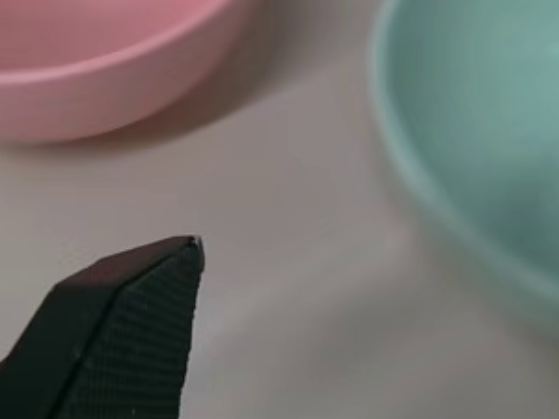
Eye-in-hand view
What's the camera depth reading for pixel (82,6)?
A. 0.255 m
B. 0.389 m
C. 0.593 m
-> A. 0.255 m
Work out whether pixel (282,81) or pixel (414,408) is the more distant one.
A. pixel (282,81)
B. pixel (414,408)
-> A. pixel (282,81)
Hey, which is nearer the camera, pixel (492,144) or pixel (382,90)?
A. pixel (382,90)
B. pixel (492,144)
-> A. pixel (382,90)
Estimate depth: pixel (196,185).
A. 0.441 m
B. 0.107 m
C. 0.053 m
D. 0.217 m
-> D. 0.217 m
At what distance from the camera does pixel (386,13) appear?
A. 0.127 m
B. 0.191 m
-> B. 0.191 m
need distance pixel (492,144) to pixel (414,408)
A. 0.224 m
B. 0.087 m
C. 0.139 m
-> B. 0.087 m
Give an estimate of the distance between pixel (196,185) and pixel (282,81).
A. 0.048 m
B. 0.082 m
C. 0.241 m
D. 0.141 m
-> A. 0.048 m
